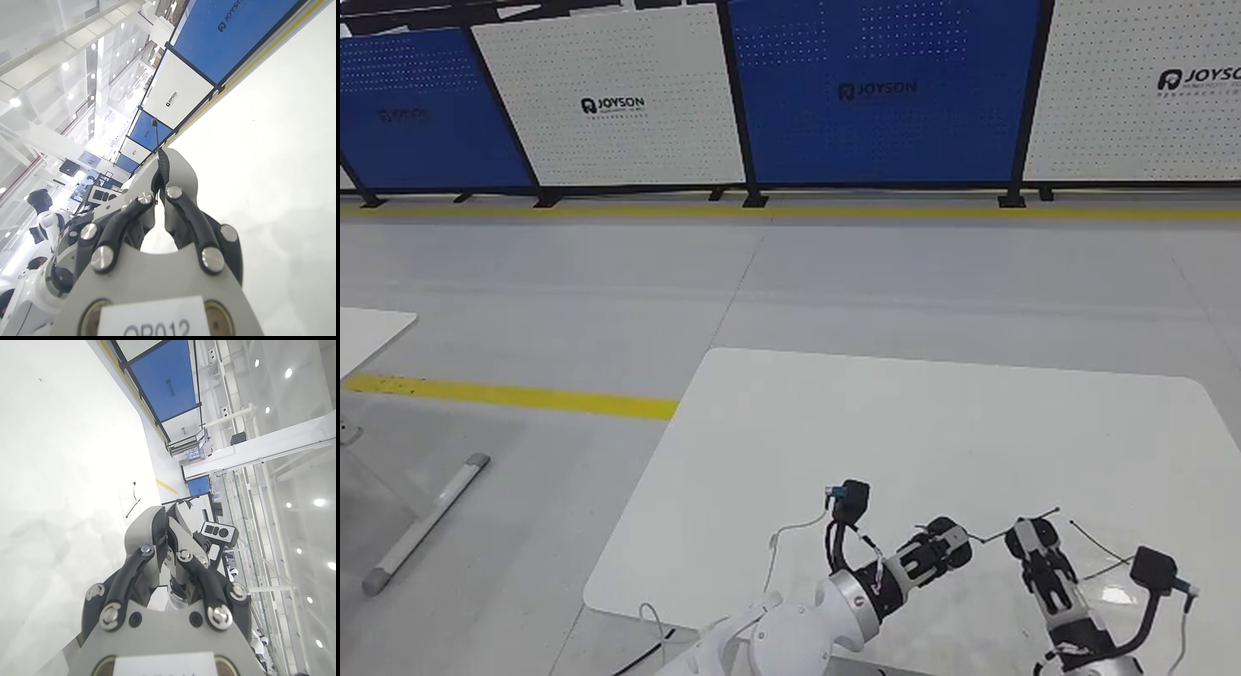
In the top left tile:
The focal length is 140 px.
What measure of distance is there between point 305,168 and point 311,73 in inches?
6.85

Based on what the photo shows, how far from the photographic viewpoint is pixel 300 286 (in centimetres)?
12.4

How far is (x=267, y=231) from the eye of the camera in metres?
0.167

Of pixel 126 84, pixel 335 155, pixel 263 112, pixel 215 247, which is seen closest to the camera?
pixel 215 247

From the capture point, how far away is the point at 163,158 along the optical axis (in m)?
0.111

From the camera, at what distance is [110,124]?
5421mm

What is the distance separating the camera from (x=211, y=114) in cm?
48.7

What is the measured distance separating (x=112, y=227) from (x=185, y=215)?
0.037m

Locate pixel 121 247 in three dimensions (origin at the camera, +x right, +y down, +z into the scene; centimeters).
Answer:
(-2.1, 3.6, 6.9)

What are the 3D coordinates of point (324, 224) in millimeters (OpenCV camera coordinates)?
(139, 50, 127)

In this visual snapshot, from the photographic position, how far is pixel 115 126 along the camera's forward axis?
5.472m

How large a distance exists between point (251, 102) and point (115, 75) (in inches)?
242.15

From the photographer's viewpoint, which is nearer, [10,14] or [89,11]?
[10,14]

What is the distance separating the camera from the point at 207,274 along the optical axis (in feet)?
0.192

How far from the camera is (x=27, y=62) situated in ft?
8.502

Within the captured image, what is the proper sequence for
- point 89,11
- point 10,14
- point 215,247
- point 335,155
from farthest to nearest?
point 89,11, point 10,14, point 335,155, point 215,247

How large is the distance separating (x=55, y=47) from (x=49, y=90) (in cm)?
99.5

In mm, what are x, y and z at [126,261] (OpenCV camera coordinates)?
(-18, 39, 64)

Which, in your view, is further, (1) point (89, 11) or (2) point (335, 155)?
(1) point (89, 11)

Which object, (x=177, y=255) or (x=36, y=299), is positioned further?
(x=36, y=299)

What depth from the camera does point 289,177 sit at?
17.2 cm

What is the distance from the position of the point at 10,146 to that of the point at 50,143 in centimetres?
96.5

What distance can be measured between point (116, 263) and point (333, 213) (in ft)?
0.585
